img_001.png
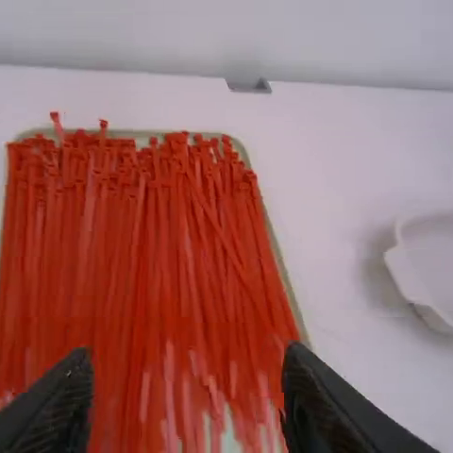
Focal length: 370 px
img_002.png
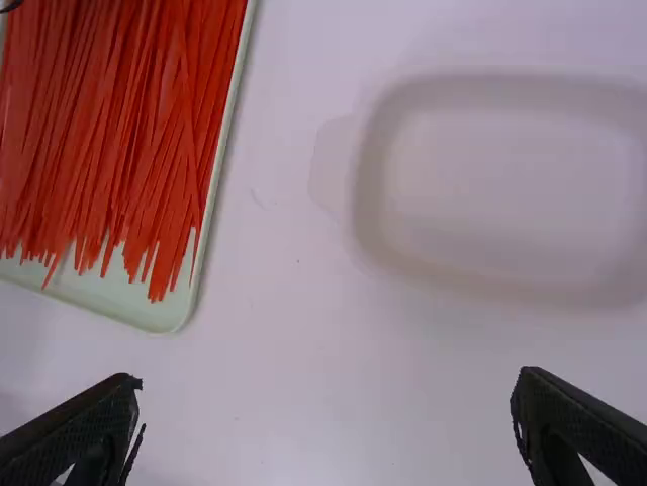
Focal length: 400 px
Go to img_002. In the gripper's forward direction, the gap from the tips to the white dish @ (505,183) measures 18.5 cm.
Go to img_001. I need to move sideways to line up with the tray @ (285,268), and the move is 9.7 cm to the right.
